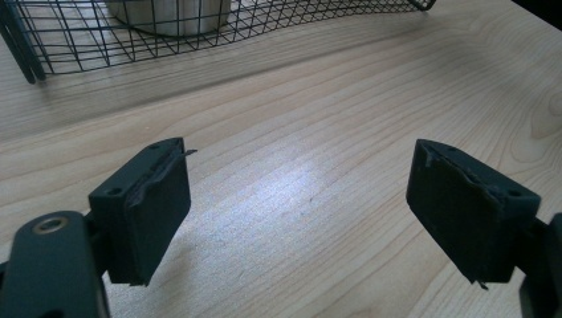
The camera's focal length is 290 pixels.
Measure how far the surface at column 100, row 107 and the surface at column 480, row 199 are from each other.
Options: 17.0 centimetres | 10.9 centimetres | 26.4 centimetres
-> 17.0 centimetres
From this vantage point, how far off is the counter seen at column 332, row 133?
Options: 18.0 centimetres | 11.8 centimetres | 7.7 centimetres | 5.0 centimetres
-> 18.0 centimetres
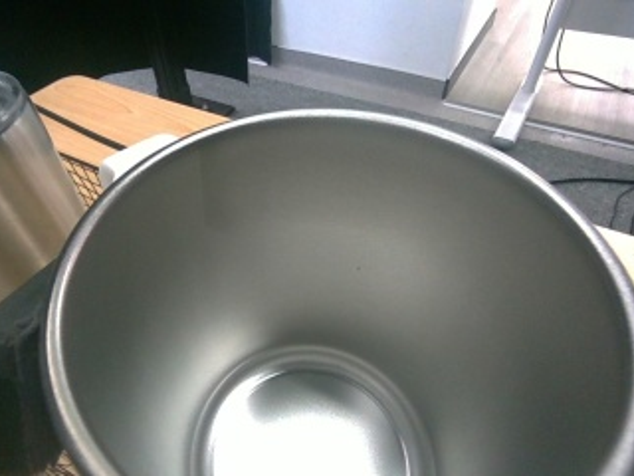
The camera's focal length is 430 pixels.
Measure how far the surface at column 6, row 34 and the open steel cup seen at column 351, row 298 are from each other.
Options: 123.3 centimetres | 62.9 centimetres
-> 123.3 centimetres
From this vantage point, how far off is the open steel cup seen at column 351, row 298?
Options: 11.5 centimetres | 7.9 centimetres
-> 11.5 centimetres
